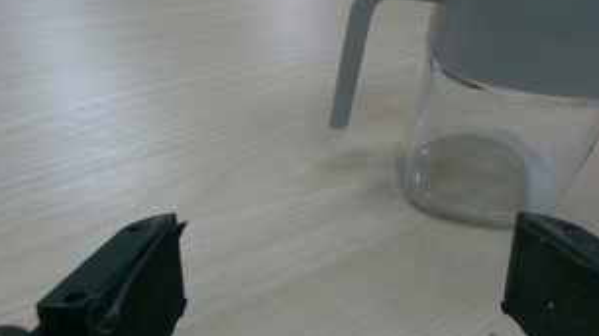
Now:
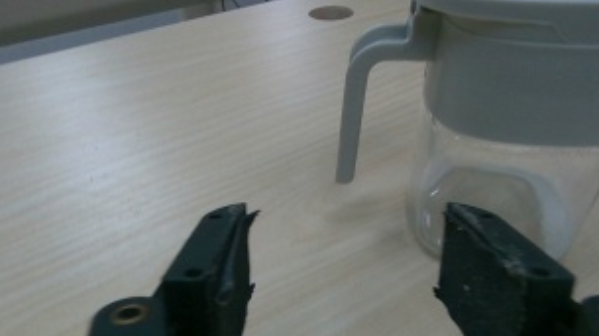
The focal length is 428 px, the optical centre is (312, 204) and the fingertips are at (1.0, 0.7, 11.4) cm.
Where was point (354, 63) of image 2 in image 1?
[357, 0]
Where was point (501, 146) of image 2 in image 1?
[501, 93]
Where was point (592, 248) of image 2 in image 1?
[575, 216]
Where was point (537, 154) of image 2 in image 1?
[535, 105]
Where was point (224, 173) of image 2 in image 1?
[218, 115]
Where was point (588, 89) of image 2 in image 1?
[590, 38]
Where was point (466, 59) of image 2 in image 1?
out of view
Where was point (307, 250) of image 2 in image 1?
[294, 192]
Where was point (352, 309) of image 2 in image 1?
[334, 249]
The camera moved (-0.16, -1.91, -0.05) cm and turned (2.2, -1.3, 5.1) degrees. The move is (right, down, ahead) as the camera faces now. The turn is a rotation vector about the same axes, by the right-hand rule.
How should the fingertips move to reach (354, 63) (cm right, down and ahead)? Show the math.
Same point in image 1: (357, 0)
Lens distortion: small
With the camera's turn undone = (357, 0) rotated by (-2.2, 1.3, -5.1) degrees = (349, 16)
Parallax in y = 16 - 63 = -47 px
Pixels from centre = 16 - 204 = -188 px
Depth = (focal length · move down - pixels from centre · move ahead) / parallax = (428 · (-1.91) - (-188) · (-0.05)) / (-47) = (-817.48 - 9.4) / (-47) = -826.88 / (-47) = 17.6 cm
Right of the camera = (x - centre x) · depth / focal length = (354 - 312) · 17.6 / 428 = 1.7 cm
Down from the camera = (y - centre y) · depth / focal length = (63 - 204) · 17.6 / 428 = -5.8 cm
From the fingertips = (right, down, depth) - fingertips = (1.7, -5.8, 17.6) - (1.0, 0.7, 11.4) = (0.7, -6.5, 6.2) cm
Between the fingers? no
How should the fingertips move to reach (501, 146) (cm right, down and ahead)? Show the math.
Same point in image 1: (501, 93)
Lens distortion: small
With the camera's turn undone = (501, 93) rotated by (-2.2, 1.3, -5.1) degrees = (501, 93)
Parallax in y = 93 - 146 = -53 px
Pixels from centre = 93 - 204 = -111 px
Depth = (focal length · move down - pixels from centre · move ahead) / parallax = (428 · (-1.91) - (-111) · (-0.05)) / (-53) = (-817.48 - 5.55) / (-53) = -823.03 / (-53) = 15.5 cm
Right of the camera = (x - centre x) · depth / focal length = (501 - 312) · 15.5 / 428 = 6.8 cm
Down from the camera = (y - centre y) · depth / focal length = (146 - 204) · 15.5 / 428 = -2.1 cm
From the fingertips = (right, down, depth) - fingertips = (6.8, -2.1, 15.5) - (1.0, 0.7, 11.4) = (5.8, -2.8, 4.1) cm
Between the fingers? no
